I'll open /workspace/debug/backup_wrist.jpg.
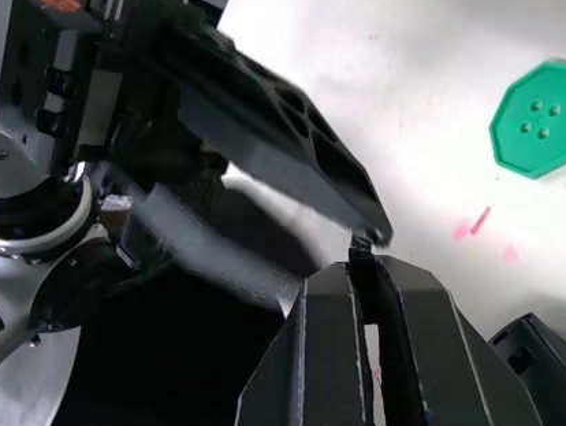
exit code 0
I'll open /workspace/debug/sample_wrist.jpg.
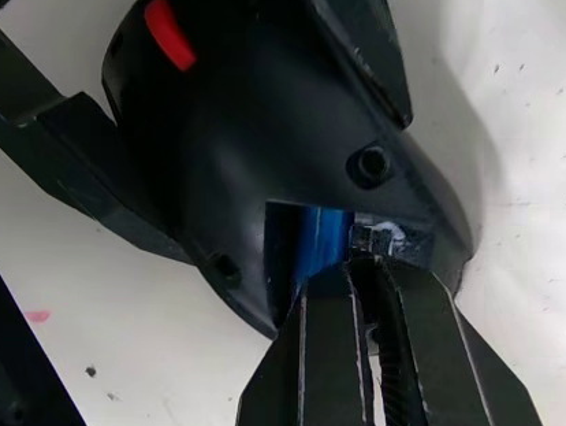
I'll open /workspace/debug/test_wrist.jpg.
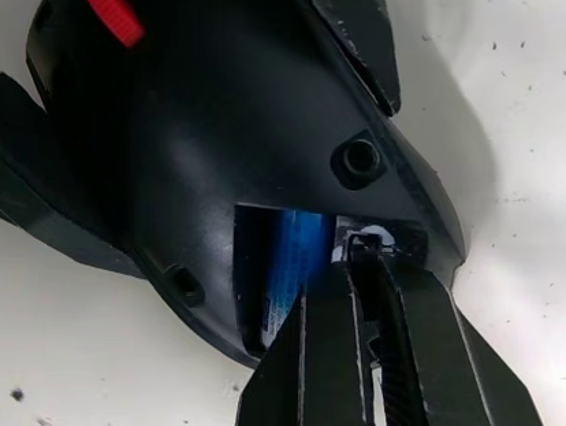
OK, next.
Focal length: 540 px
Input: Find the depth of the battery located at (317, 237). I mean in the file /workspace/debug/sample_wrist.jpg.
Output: The depth is 4.4 inches.
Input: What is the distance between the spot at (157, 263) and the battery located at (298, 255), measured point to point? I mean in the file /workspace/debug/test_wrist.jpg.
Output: About 1.1 inches apart.
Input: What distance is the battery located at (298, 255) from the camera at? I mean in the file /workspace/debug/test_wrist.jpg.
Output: Roughly 3.9 inches from the viewpoint.
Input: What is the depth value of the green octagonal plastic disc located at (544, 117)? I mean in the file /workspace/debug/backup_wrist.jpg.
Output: The depth is 8.1 inches.
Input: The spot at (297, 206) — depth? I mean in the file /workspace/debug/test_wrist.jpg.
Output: Estimated at 3.8 inches.
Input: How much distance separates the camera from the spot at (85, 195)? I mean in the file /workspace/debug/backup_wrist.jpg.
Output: Maybe 11.7 inches.
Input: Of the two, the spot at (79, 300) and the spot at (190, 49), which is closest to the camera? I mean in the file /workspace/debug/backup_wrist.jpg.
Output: Pretty sure it's the spot at (190, 49).
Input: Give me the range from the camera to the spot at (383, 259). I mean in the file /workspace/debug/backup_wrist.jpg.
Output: 3.5 inches from the camera.
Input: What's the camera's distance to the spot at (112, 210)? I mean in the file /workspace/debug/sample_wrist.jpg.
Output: I'd estimate 4.6 inches.
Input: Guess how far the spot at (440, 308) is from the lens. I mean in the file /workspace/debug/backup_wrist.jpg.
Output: That's 2.9 inches.
